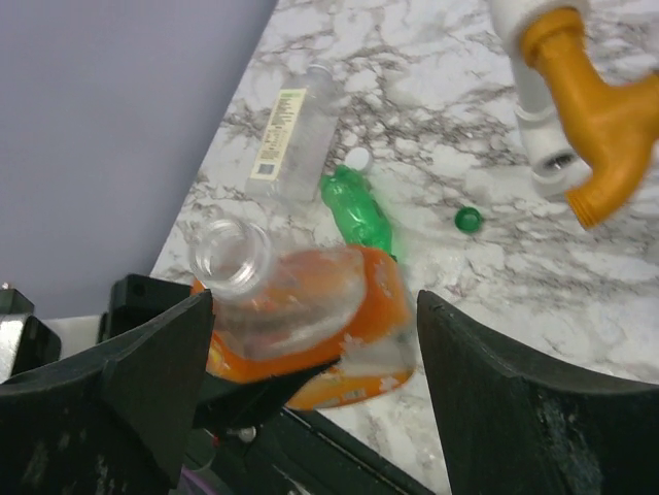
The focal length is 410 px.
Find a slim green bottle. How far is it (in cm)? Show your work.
Position in the image: (362, 224)
Opposite edges: (336, 225), (377, 203)
Size in the image = √((377 - 336)² + (225 - 203)²) = 47 px
True size ≈ 5.8 cm
Depth = focal length · true size / size in the image = 410 · 5.8 / 47 = 50.6 cm
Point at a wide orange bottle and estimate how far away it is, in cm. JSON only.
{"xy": [296, 309], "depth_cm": 16.3}
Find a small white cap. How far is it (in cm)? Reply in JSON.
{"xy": [357, 159], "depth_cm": 57.3}
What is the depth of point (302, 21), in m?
0.722
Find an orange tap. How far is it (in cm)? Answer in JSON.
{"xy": [610, 121], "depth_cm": 16.1}
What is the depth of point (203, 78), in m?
0.744
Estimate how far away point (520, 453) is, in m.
0.067
